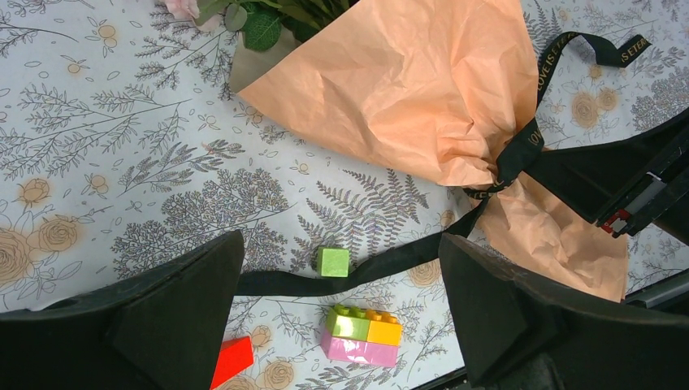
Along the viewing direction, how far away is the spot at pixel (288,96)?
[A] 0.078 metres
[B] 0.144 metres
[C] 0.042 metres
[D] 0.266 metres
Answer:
[D]
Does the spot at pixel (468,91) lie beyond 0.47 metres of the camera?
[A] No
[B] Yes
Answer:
[A]
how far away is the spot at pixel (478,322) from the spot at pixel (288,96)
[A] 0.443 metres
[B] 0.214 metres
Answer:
[B]
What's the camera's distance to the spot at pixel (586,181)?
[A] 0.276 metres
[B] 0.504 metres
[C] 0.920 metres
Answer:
[A]
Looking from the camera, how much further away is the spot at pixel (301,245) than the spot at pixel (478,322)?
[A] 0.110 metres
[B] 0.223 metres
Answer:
[B]
